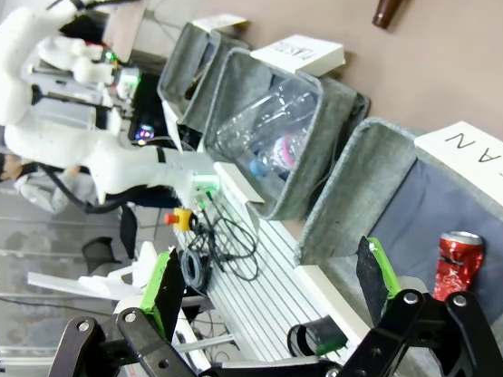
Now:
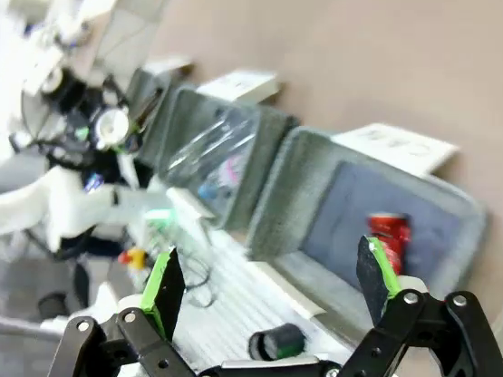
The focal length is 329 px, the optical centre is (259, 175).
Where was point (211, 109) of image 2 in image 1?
[267, 76]
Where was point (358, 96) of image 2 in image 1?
[441, 82]
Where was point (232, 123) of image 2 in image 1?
[290, 95]
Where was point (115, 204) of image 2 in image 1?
[162, 162]
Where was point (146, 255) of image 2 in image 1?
[193, 216]
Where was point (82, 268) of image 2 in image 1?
[132, 213]
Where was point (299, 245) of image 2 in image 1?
[355, 246]
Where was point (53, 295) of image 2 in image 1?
[99, 239]
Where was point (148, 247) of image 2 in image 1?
[195, 210]
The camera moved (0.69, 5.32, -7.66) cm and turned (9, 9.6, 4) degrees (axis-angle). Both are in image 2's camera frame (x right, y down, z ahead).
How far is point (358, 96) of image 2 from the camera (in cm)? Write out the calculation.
Match in image 1: (441, 82)
Lens distortion: too large to triangulate
Estimated depth ≈ 49.7 cm
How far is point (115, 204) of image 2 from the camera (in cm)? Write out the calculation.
Match in image 1: (162, 162)
Lens distortion: too large to triangulate
Estimated depth ≈ 95.7 cm
